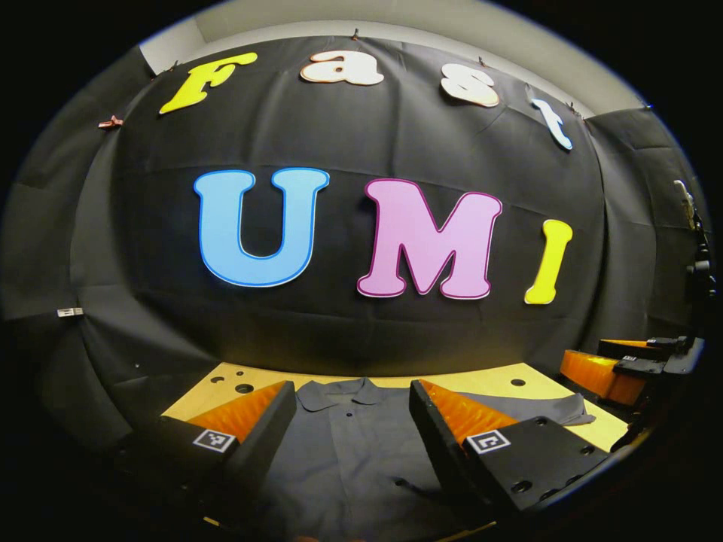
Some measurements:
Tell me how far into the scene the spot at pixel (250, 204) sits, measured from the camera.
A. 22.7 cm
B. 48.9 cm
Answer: B
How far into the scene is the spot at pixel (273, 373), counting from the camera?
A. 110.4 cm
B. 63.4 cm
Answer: B
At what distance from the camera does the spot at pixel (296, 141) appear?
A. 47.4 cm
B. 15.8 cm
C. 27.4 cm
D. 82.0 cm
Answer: A
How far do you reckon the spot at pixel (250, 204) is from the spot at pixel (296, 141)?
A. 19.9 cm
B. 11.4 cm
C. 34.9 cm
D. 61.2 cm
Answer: A
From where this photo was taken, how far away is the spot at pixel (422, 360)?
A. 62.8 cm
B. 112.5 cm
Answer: A
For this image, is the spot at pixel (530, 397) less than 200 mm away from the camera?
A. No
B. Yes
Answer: A
